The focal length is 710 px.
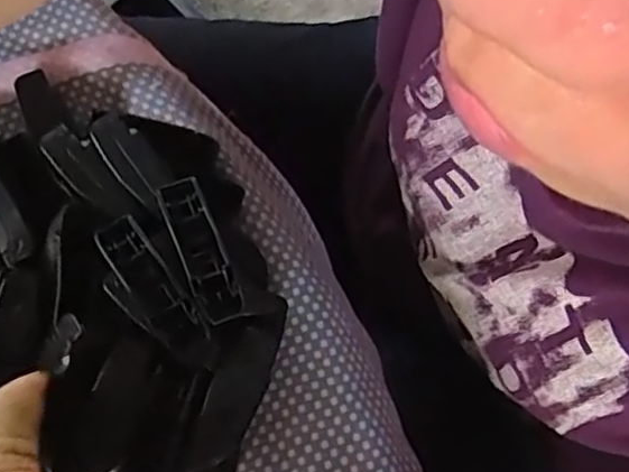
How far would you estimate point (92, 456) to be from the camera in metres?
0.248

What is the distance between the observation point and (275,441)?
283 millimetres

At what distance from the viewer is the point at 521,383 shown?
0.314 metres

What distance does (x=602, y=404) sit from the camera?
27.0 centimetres

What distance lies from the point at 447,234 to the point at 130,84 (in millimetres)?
163

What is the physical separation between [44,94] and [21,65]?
2.2cm

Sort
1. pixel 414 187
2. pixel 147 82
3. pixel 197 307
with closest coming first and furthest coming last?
pixel 197 307, pixel 147 82, pixel 414 187

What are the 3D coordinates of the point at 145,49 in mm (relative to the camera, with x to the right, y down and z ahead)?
(-79, -87, 328)

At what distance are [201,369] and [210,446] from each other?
0.027 m

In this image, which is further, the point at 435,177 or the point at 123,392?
the point at 435,177

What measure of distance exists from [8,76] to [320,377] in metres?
0.190

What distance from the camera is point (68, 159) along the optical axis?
28.1cm

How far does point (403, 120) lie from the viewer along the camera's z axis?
0.334m

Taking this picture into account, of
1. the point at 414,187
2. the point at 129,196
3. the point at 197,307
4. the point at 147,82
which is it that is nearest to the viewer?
the point at 197,307

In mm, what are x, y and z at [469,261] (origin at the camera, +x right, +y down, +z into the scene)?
(71, 12, 336)

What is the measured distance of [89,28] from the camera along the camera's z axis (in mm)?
323

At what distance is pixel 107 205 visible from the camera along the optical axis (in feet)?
0.892

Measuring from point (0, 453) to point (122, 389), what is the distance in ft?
0.231

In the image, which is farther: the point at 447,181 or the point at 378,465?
the point at 447,181

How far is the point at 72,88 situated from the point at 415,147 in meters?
0.158

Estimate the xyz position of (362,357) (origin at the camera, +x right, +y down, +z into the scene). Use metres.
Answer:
(0.020, 0.051, 0.304)

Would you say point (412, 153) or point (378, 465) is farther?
point (412, 153)

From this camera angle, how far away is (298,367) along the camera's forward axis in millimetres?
292
